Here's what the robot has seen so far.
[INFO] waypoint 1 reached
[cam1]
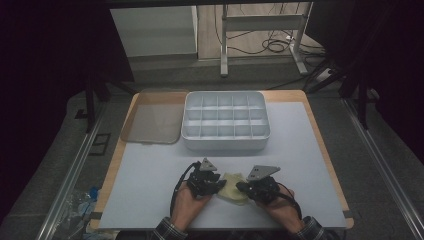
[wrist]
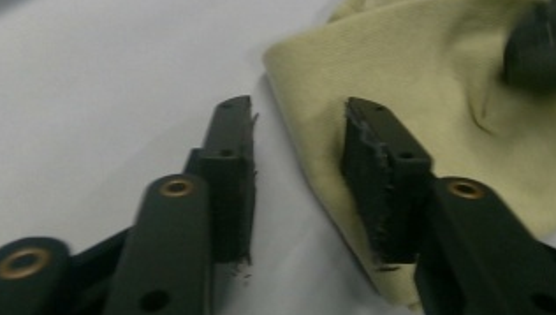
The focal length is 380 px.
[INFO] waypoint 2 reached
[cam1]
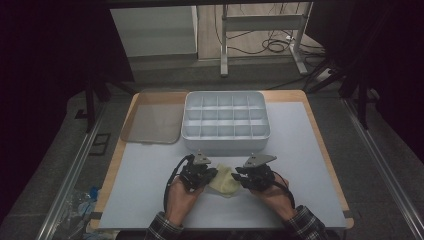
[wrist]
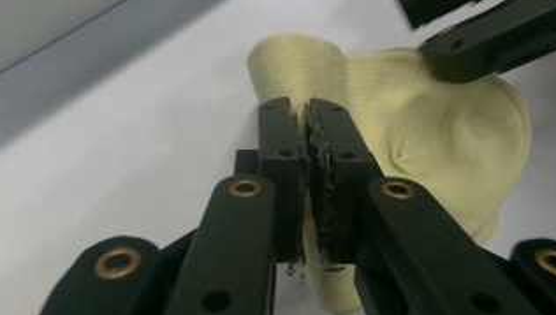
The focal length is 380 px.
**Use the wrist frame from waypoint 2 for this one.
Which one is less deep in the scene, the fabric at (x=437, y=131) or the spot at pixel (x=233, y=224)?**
the spot at pixel (x=233, y=224)

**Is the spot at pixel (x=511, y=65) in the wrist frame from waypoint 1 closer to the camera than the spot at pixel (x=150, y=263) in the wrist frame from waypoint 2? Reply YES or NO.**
NO

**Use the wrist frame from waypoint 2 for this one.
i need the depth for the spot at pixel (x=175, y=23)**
roughly 6.6 in

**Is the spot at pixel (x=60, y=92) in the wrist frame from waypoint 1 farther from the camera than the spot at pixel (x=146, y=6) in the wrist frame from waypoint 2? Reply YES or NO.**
NO

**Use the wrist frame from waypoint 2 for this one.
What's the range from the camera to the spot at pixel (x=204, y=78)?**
roughly 6.3 in

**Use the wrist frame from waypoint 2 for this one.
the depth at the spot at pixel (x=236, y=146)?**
roughly 5.9 in

